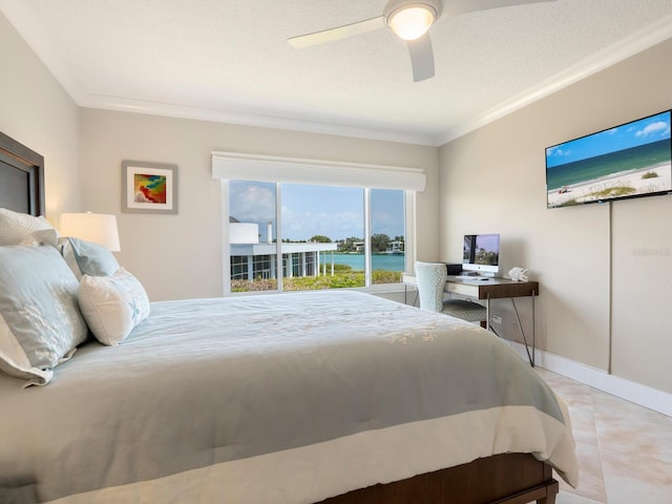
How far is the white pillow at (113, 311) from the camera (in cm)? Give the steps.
Edges: (119, 268), (118, 344)
Real size ~ 28.3 cm
Size in pixels = sqrt((119 - 118)**2 + (344 - 268)**2) = 76 px
Focal length ~ 340 px
Depth = focal length * real size / size in pixels = 340 * 28.3 / 76 = 126.6 cm
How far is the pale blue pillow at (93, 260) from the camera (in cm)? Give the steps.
Edges: (63, 258), (116, 258)
Real size ~ 24.6 cm
Size in pixels = 116 - 63 = 53 px
Depth = focal length * real size / size in pixels = 340 * 24.6 / 53 = 157.8 cm
